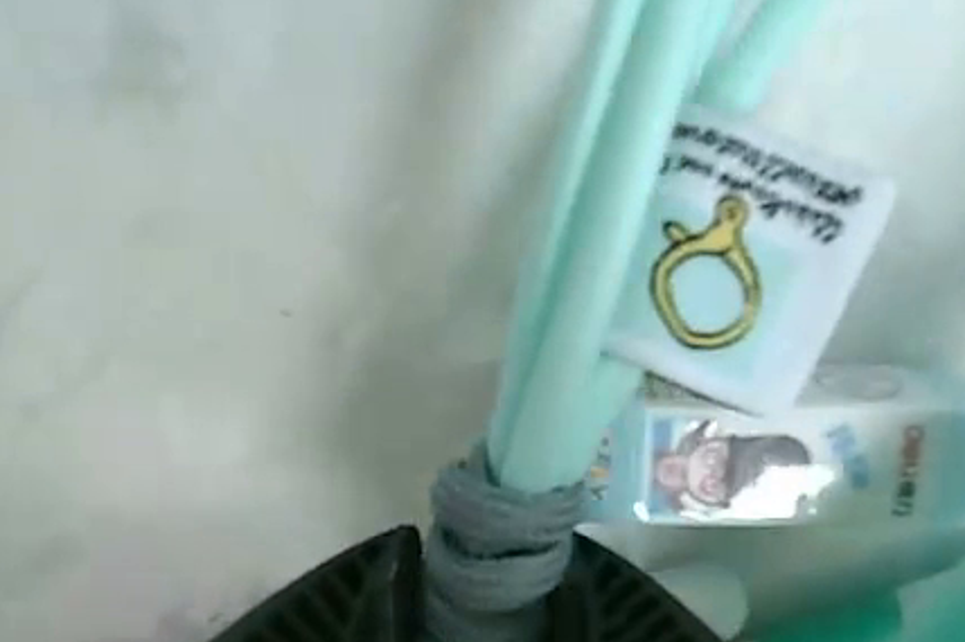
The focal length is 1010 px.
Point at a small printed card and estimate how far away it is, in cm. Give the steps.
Location: (765, 228)
Edge pixels: (691, 388), (792, 144)
Span in pixels = √((792 − 691)² + (388 − 144)²) = 264 px
Actual span ≈ 2.9 cm
Depth = focal length × actual span / span in pixels = 1010 × 2.9 / 264 = 11.1 cm
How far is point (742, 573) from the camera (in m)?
0.15
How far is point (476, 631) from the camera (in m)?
0.12
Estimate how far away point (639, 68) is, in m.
0.10
